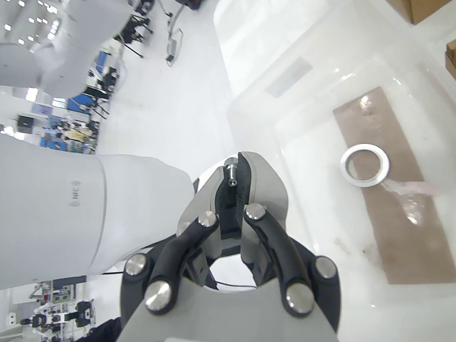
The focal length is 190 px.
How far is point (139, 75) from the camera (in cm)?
280.1
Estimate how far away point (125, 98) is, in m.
3.13
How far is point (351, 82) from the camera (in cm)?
25.1
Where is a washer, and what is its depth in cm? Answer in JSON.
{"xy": [383, 169], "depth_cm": 20.6}
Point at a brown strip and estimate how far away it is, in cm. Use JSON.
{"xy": [416, 253], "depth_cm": 18.6}
